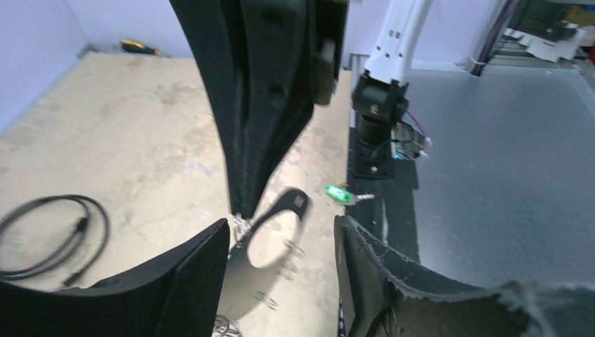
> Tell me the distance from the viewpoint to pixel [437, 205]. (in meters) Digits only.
0.499
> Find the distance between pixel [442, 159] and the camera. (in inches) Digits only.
22.1
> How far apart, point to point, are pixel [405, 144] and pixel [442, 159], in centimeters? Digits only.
7.3
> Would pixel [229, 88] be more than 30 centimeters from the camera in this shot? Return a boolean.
false
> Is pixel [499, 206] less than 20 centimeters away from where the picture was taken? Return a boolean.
false
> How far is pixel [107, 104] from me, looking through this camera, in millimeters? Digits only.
671
